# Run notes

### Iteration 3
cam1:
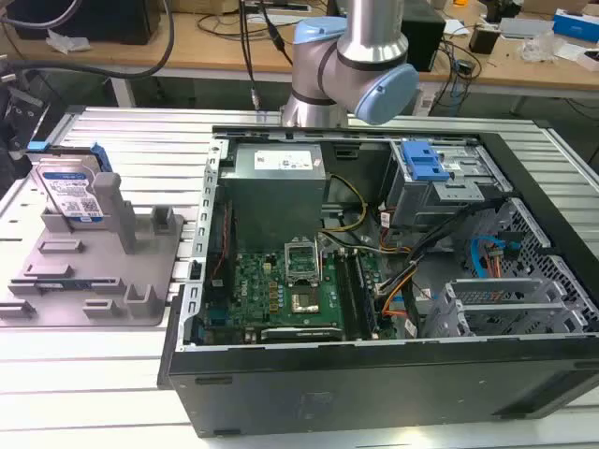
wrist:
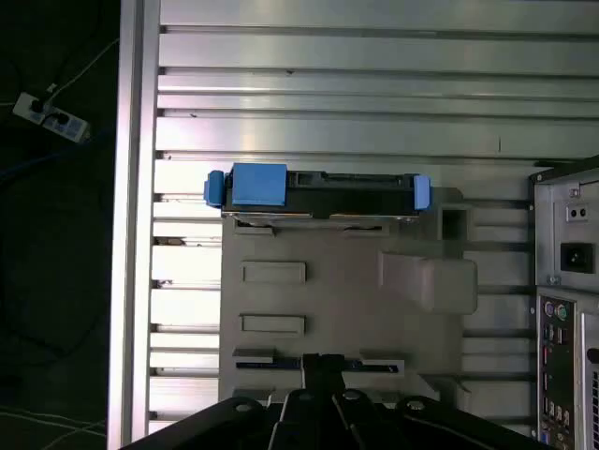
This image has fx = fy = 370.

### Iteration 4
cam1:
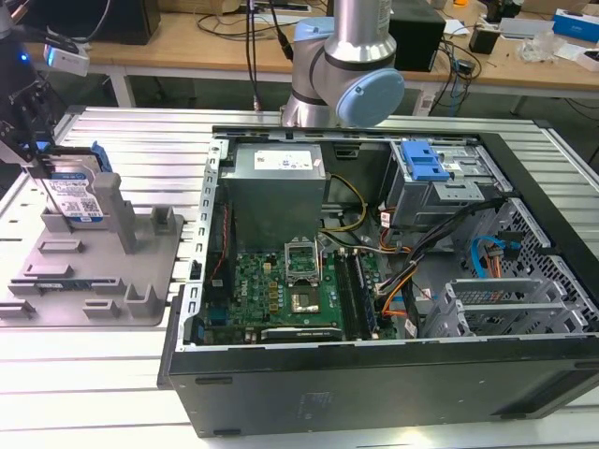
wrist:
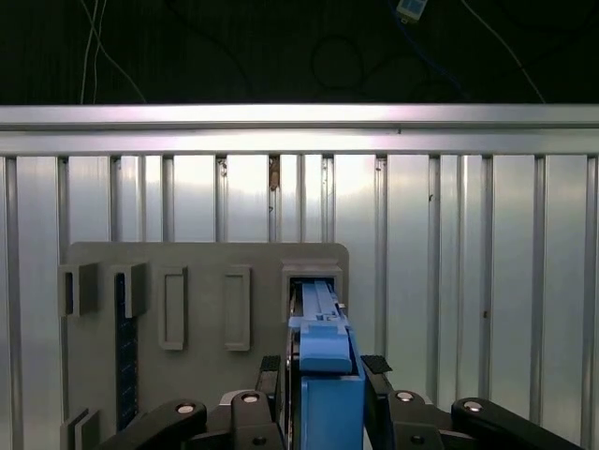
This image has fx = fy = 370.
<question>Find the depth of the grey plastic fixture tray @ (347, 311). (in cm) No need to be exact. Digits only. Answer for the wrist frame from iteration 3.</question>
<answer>33</answer>
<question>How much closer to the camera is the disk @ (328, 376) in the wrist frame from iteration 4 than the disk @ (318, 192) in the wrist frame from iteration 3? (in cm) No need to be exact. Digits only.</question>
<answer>7</answer>
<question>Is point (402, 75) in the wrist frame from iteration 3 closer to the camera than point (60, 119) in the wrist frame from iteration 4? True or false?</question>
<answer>False</answer>
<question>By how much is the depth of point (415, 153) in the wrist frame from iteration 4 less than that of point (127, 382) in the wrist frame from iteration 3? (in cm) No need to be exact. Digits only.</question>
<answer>6</answer>
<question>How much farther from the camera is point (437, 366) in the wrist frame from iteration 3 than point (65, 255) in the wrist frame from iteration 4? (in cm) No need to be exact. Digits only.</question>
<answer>5</answer>
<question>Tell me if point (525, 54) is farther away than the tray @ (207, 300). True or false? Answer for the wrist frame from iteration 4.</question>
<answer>True</answer>
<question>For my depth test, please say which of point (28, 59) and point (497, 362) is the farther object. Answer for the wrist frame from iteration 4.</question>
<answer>point (28, 59)</answer>
